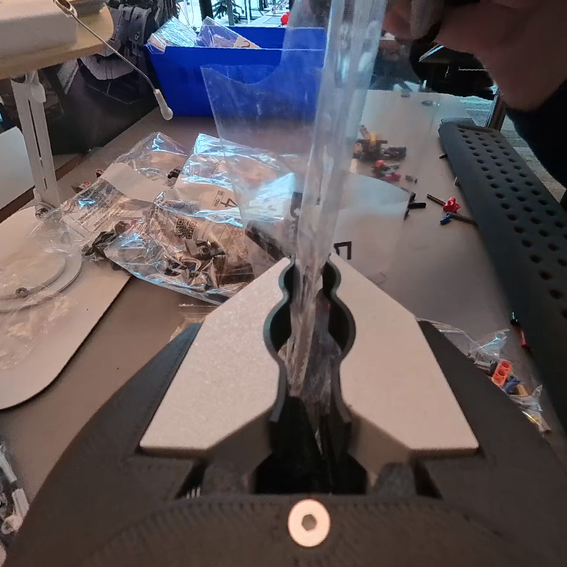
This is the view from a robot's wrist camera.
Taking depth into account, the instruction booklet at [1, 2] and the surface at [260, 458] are 0.301 m apart.
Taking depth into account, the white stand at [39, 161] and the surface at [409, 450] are 0.367 m apart.
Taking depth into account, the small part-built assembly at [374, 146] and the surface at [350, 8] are 0.078 m apart.
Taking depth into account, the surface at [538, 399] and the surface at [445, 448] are 0.196 m apart.
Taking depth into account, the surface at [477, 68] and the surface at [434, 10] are 0.583 m apart.
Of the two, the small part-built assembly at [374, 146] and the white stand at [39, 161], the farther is the white stand.
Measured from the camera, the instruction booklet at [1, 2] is 0.220 m away.
